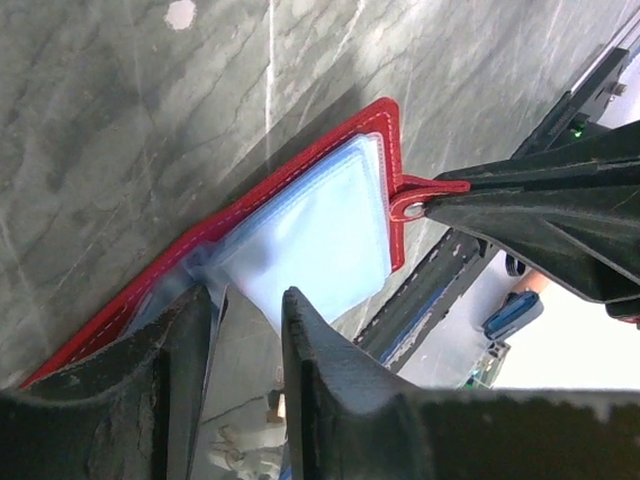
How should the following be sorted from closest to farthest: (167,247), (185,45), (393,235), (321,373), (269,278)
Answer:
(321,373) → (185,45) → (167,247) → (269,278) → (393,235)

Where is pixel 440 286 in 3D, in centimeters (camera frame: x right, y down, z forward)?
(8.6, 3.3, 36.7)

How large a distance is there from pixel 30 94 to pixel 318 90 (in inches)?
3.44

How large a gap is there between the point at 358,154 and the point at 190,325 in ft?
0.235

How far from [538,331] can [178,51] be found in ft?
2.898

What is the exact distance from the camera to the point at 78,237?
10.9 cm

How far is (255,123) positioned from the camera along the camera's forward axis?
0.137m

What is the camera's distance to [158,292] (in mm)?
134

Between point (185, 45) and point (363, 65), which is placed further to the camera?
point (363, 65)

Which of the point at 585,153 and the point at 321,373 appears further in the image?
the point at 585,153

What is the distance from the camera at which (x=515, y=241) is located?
0.197 meters

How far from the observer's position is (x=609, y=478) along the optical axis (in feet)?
0.108

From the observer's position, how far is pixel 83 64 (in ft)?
0.297

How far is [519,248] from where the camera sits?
19.8cm

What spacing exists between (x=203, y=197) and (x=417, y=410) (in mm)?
111

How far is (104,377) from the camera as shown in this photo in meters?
0.075

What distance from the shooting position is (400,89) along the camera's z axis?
0.622 ft

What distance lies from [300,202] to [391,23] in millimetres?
71

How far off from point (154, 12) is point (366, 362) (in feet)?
0.269

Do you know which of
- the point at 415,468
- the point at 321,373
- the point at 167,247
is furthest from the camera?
the point at 167,247

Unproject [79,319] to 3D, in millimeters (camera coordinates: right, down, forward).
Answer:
(-64, 21, 122)

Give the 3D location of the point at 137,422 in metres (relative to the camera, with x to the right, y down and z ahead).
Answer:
(-0.026, 0.026, 0.066)
